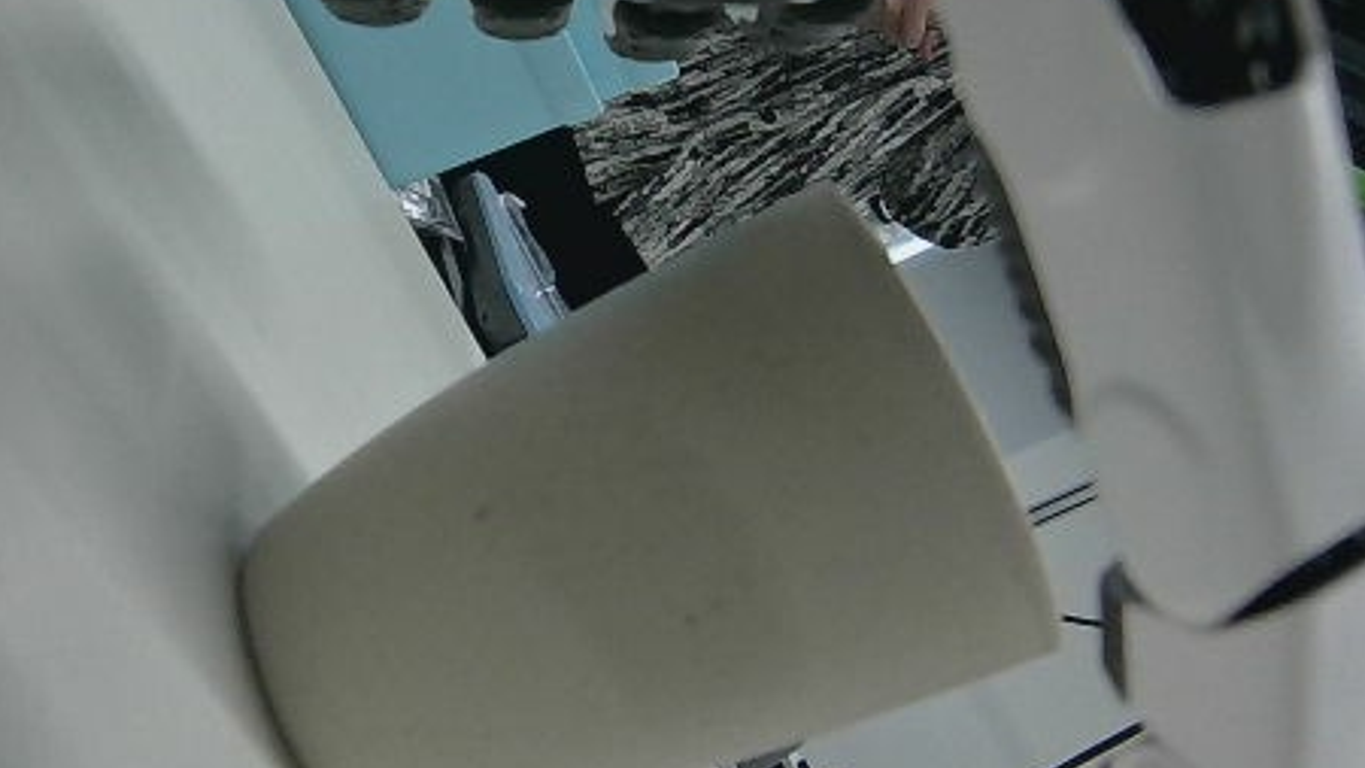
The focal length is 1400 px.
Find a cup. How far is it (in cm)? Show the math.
Position in the image: (668, 560)
Opposite edges: (285, 749), (968, 399)
Size in the image = sqrt((968 - 285)**2 + (749 - 399)**2) = 767 px
Real size ~ 10.7 cm
Distance from the camera = focal length * real size / size in the image = 1400 * 10.7 / 767 = 19.5 cm
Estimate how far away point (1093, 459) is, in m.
0.089
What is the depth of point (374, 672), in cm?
19.5
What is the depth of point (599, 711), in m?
0.188
